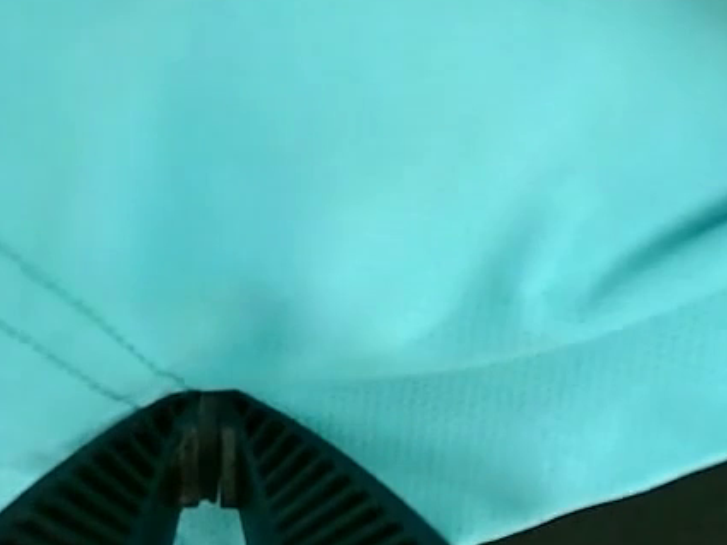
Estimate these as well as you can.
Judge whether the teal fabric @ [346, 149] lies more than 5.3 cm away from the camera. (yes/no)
yes

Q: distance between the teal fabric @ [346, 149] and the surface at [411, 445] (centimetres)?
6.1

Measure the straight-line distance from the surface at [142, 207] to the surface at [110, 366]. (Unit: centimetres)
2.7

